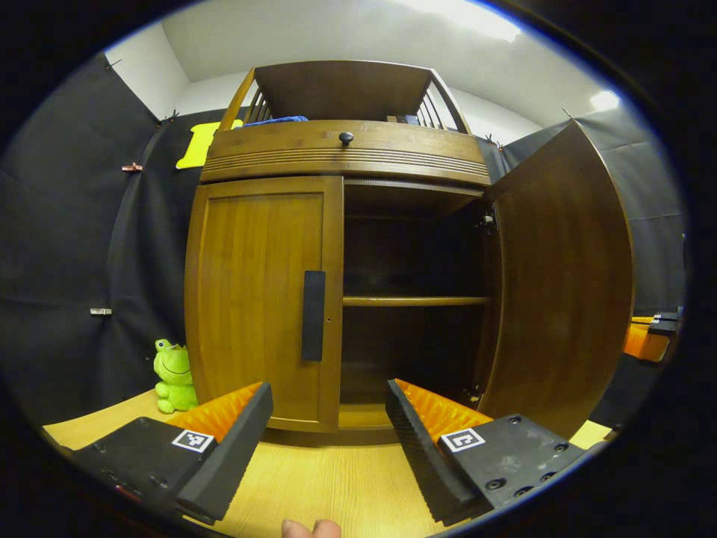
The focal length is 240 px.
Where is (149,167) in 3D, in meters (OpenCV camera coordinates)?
(-0.934, -0.550, 0.676)

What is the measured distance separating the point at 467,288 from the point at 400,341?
14.66 inches

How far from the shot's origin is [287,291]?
35.9 centimetres

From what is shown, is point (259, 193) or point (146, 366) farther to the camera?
point (146, 366)

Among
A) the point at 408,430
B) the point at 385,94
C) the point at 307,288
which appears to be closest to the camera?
the point at 408,430

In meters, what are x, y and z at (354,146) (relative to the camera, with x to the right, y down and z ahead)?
(-0.001, -0.252, 0.383)

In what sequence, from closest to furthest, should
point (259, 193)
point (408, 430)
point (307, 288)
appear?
1. point (408, 430)
2. point (307, 288)
3. point (259, 193)

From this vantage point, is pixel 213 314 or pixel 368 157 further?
pixel 368 157

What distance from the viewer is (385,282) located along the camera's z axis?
0.743 m

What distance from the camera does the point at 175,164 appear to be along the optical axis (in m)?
0.721

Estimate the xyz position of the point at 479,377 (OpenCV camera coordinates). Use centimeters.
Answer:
(23.4, 22.6, 36.5)

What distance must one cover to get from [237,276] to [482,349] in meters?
0.458

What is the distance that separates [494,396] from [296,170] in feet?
1.826

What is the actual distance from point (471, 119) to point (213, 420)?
1.755m

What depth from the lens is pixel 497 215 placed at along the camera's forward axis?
1.147 feet

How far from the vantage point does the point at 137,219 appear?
661mm

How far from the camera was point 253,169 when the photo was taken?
1.193 ft

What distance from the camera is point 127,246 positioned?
0.629 m

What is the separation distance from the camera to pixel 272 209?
0.363 meters

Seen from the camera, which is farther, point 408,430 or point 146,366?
point 146,366

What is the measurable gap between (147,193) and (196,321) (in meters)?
0.855

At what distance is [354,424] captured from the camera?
0.378 m

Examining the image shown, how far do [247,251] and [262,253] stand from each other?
27 mm
